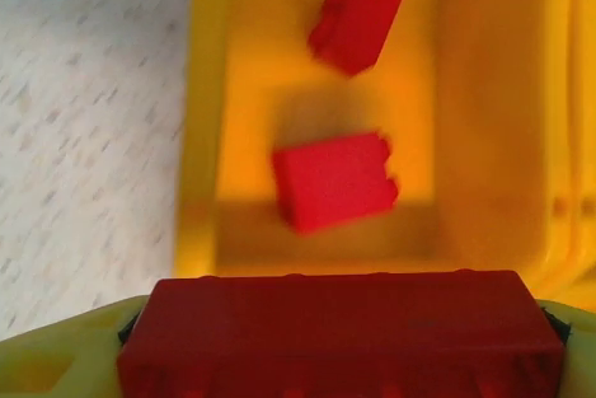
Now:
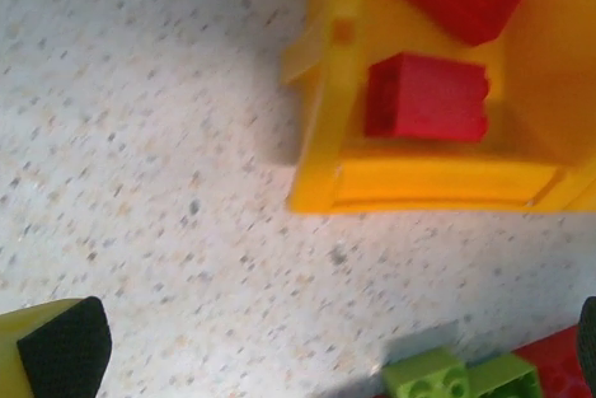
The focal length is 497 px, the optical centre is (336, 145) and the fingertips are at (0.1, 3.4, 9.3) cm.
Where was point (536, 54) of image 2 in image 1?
[459, 162]
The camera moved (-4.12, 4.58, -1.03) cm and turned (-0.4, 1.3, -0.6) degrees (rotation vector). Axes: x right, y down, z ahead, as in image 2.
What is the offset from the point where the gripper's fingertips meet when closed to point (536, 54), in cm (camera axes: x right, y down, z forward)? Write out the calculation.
Match in image 1: (459, 162)
Lens distortion: small
Corrected for the turn = (459, 162) rotated by (0.4, -1.3, 0.6) degrees = (447, 160)
Disparity in y = 160 - 54 = 106 px
Pixels from centre = 160 - 145 = 15 px
Depth = (focal length * move down - pixels from centre * move ahead) / disparity = (497 * 4.58 - 15 * (-1.03)) / 106 = (2276.26 - (-15.45)) / 106 = 2291.71 / 106 = 21.6 cm
Right of the camera = (x - centre x) * depth / focal length = (536 - 336) * 21.6 / 497 = 8.7 cm
Down from the camera = (y - centre y) * depth / focal length = (54 - 145) * 21.6 / 497 = -4.0 cm
Offset = (right, down, depth) - fingertips = (8.7, -4.0, 21.6) - (0.1, 3.4, 9.3) = (8.6, -7.4, 12.3) cm
Is that point where the fingertips would close? no
